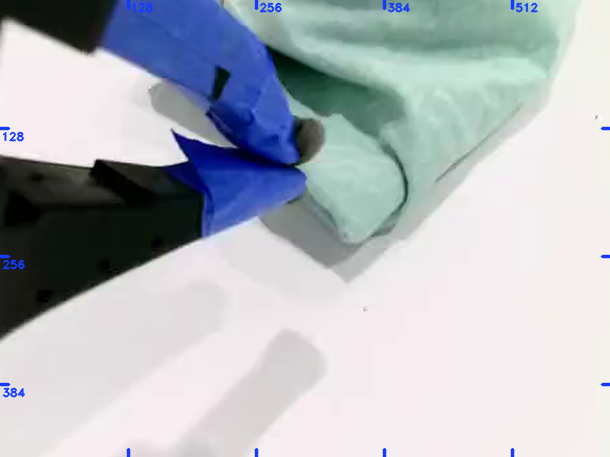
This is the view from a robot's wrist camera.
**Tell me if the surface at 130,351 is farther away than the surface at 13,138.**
Nope

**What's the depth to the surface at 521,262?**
The surface at 521,262 sits about 0.130 m away.

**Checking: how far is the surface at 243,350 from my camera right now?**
0.132 m from the camera.

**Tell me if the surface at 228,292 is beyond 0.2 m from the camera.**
Nope

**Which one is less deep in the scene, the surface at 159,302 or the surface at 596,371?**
It looks like the surface at 596,371 is nearer.

